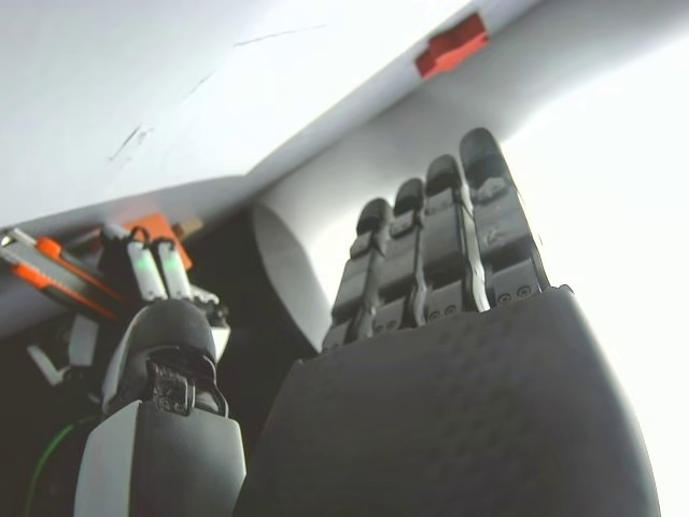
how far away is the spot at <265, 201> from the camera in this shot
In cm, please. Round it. 41 cm
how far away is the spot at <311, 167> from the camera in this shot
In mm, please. 381 mm
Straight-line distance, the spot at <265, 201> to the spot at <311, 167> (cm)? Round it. 7 cm
